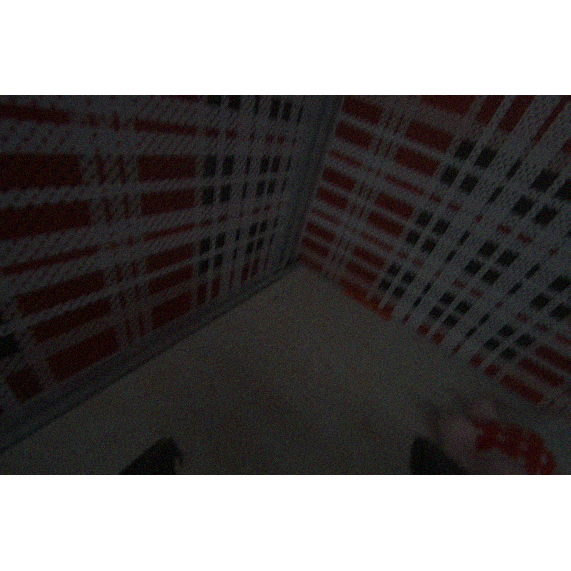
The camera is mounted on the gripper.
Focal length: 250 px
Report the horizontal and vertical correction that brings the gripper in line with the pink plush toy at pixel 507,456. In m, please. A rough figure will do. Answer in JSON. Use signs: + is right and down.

{"right_m": 0.20, "down_m": 0.13}

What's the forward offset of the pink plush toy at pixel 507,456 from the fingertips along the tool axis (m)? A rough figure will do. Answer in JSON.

{"estimate_m": 0.09}

